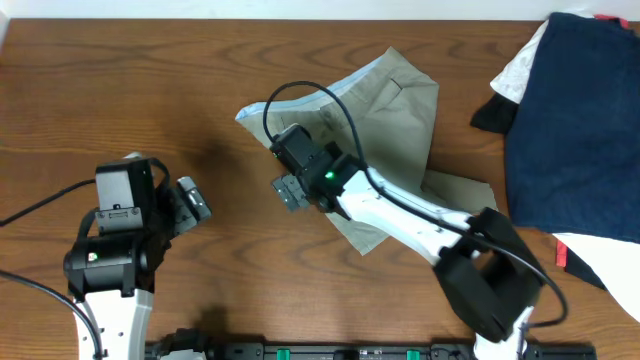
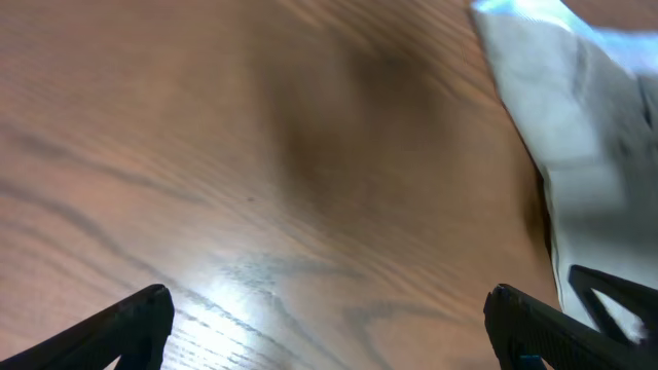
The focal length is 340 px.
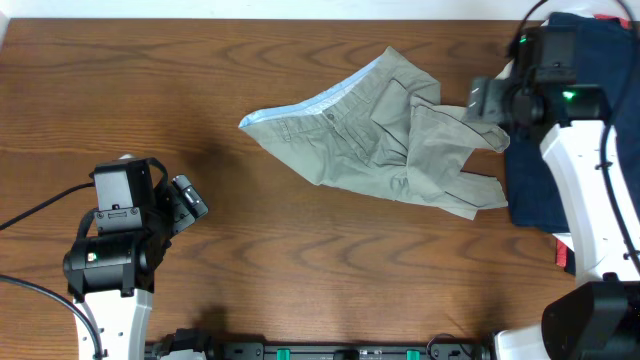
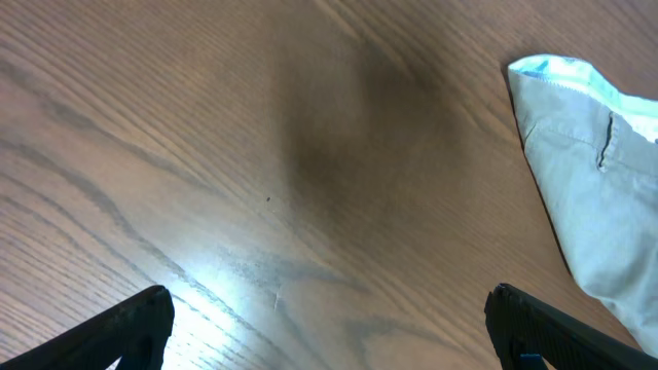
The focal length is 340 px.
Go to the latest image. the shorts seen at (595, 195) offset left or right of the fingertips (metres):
0.26 right
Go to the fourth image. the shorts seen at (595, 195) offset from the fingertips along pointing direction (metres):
0.22
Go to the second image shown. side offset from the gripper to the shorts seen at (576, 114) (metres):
0.23 right
